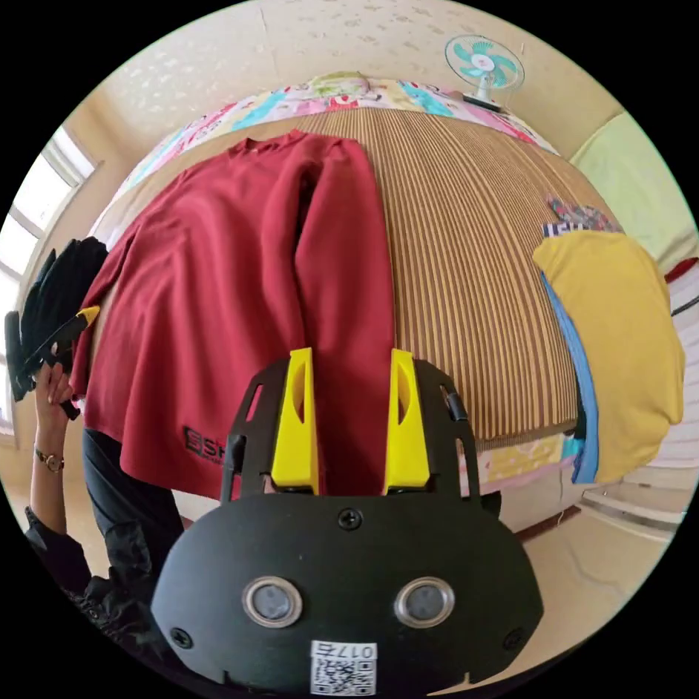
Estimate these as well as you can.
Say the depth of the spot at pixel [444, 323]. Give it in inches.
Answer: 7.2 in.
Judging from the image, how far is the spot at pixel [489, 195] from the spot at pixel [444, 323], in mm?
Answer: Approximately 259 mm.
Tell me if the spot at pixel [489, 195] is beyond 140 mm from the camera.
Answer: Yes
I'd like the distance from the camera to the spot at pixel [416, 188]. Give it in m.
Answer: The depth is 0.235 m.
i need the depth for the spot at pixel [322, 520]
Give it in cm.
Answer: 4.2 cm, roughly.
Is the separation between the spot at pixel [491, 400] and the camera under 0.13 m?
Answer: No
